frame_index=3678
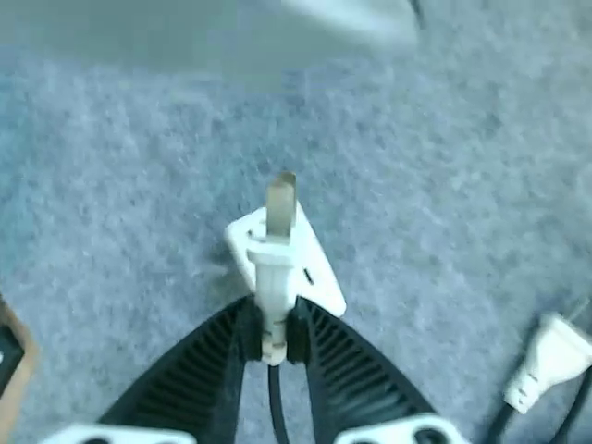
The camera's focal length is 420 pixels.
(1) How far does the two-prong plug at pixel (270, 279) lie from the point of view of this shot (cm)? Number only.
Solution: 10.5
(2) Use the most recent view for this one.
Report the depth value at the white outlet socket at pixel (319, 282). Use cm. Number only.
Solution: 15.5
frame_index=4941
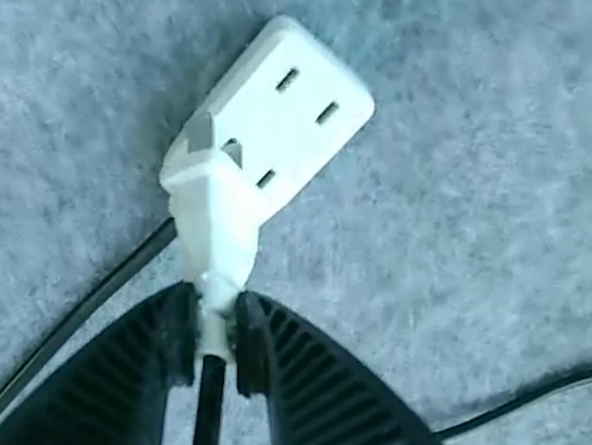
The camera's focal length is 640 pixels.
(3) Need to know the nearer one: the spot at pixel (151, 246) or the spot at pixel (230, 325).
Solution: spot at pixel (230, 325)
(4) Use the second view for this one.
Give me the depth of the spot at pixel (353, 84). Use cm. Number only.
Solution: 14.3
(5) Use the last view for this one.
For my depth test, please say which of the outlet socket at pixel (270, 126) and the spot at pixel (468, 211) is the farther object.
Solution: spot at pixel (468, 211)
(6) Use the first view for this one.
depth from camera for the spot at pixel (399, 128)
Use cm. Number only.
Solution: 17.9
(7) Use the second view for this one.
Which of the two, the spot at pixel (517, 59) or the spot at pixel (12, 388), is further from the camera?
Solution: spot at pixel (12, 388)
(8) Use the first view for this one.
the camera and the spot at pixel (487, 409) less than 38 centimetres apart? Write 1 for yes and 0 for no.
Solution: 1
